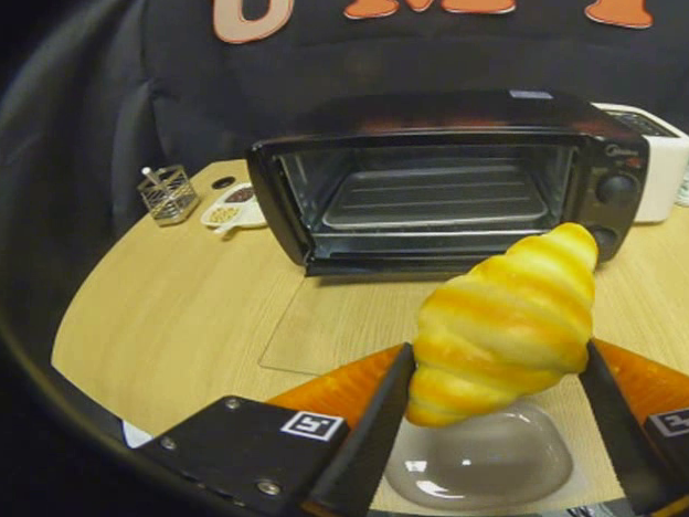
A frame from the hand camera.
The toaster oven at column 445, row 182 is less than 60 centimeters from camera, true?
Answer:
yes
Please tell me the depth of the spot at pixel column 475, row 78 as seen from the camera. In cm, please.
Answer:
about 69.6 centimeters
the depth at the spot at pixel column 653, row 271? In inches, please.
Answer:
about 12.5 inches
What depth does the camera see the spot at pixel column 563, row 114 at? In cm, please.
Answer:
about 28.2 centimeters
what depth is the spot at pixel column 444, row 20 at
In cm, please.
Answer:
about 61.5 centimeters
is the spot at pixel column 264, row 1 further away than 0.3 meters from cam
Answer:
yes
